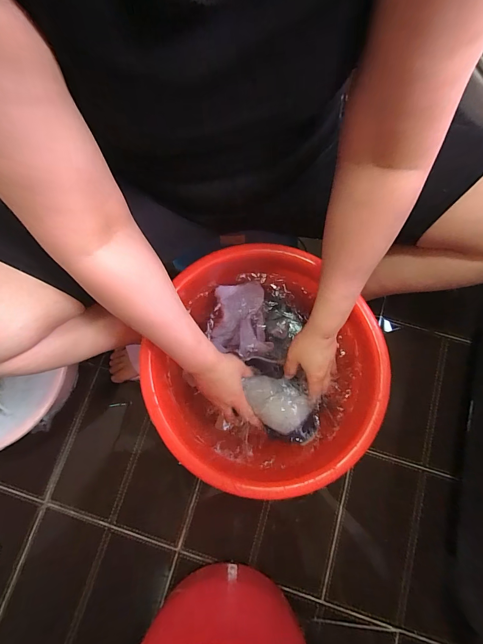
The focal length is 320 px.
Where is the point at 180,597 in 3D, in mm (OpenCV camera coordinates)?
(-113, 510, 587)

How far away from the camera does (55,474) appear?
694 mm

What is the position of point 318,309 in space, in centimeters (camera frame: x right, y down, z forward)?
(10.3, -1.7, 42.0)

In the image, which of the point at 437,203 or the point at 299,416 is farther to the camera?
the point at 299,416

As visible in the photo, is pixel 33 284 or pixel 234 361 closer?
pixel 33 284

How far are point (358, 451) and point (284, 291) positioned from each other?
26.9 cm

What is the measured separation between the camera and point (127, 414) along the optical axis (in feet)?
4.664

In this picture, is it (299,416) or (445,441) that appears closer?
(299,416)

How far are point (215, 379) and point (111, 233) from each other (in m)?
0.233

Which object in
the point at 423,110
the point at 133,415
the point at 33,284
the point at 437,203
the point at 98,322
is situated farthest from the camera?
the point at 133,415

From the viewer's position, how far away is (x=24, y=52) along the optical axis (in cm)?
19.1

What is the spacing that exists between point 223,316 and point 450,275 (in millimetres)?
353

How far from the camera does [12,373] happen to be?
15.92 inches

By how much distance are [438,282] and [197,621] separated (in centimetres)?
70.4

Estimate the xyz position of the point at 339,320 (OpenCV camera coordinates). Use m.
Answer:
(0.133, -0.003, 0.433)

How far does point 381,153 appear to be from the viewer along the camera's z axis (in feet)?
0.960

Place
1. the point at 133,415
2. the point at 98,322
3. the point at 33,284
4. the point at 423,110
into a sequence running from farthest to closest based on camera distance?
the point at 133,415, the point at 98,322, the point at 33,284, the point at 423,110

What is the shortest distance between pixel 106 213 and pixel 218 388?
0.913 ft

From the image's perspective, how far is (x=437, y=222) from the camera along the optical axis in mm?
419

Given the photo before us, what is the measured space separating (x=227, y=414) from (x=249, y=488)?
12.5cm

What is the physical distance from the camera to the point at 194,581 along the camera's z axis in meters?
0.613

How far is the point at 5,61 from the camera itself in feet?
0.611

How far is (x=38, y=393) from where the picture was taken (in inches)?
22.94
